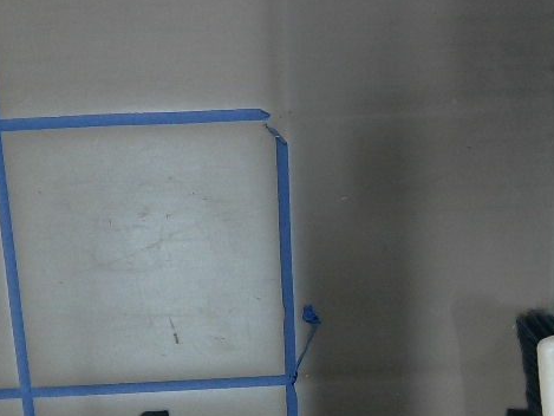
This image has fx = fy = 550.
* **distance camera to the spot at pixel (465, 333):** 48.2 centimetres
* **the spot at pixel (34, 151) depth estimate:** 46.7 centimetres
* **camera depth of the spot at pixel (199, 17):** 44.7 centimetres
